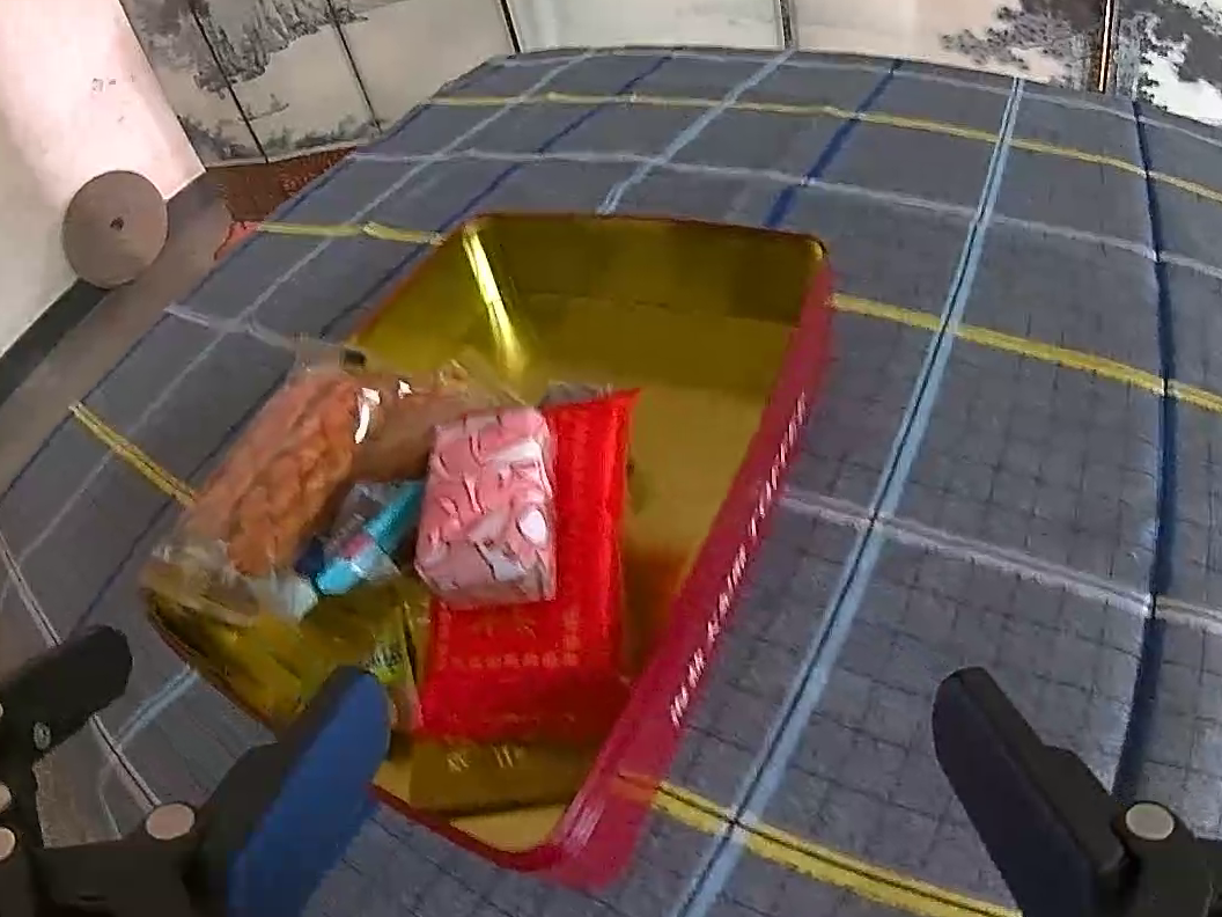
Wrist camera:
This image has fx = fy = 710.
how wide would u say the pink-and-white packet is
A) 1.3in
B) 1.9in
C) 0.9in
D) 2.9in
A
Estimate the distance from the camera to the plaid-covered table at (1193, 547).
A) 32.4in
B) 3.8in
C) 7.7in
D) 15.8in
C
Depth reading at the pink-and-white packet?
A) 9.6in
B) 6.5in
C) 20.6in
D) 14.0in
B
